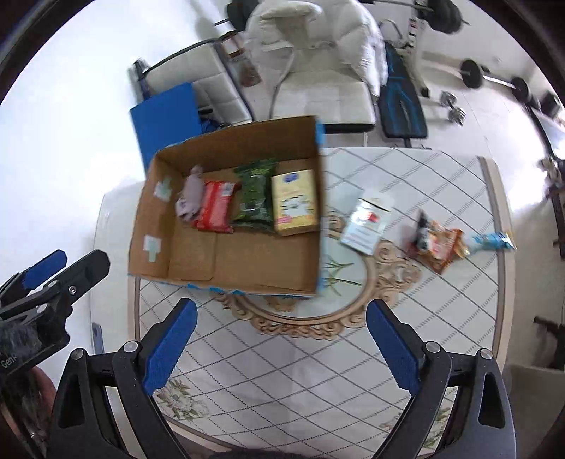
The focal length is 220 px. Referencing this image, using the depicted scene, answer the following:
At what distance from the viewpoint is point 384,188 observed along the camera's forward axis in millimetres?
347

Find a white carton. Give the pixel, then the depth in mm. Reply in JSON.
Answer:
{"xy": [366, 221], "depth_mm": 337}

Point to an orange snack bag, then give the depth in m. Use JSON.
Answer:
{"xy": [438, 244], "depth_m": 0.266}

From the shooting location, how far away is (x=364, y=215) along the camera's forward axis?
0.339 metres

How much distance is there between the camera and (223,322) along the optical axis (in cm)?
38.0

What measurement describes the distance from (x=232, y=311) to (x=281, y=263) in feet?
0.429

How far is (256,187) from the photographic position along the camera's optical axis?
0.353m

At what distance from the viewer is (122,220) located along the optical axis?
53.2 cm

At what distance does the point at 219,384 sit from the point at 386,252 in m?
0.404

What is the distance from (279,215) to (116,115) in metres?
0.851

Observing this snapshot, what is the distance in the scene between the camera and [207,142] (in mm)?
350

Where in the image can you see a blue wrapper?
(491, 242)

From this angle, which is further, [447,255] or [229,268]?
[229,268]

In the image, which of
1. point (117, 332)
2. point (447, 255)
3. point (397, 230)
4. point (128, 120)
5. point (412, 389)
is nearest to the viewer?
point (412, 389)

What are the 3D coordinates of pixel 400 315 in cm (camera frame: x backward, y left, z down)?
(-30.1, -19.5, 12.3)

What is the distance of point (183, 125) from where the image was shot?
71.6cm

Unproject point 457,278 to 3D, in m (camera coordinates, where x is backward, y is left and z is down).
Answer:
(-0.280, -0.306, 0.067)

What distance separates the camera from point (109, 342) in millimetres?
468

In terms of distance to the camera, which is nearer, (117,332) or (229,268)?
(229,268)

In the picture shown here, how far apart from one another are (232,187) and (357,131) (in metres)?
0.623
